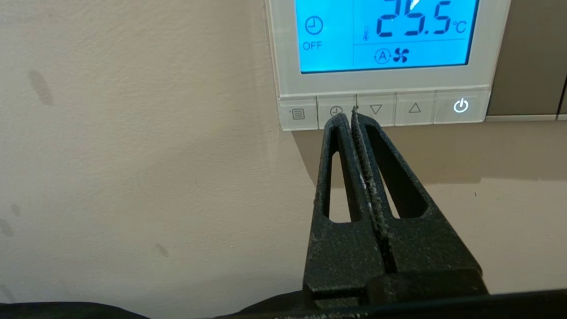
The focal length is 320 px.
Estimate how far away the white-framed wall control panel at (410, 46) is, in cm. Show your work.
Real size ≈ 8.1 cm
Opposite edges: (273, 46), (499, 46)
Size in the image = 499 − 273 = 226 px
Distance = focal length × real size / size in the image = 320 × 8.1 / 226 = 11.5 cm
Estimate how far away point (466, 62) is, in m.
0.116
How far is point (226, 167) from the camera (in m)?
0.161
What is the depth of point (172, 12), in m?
0.125
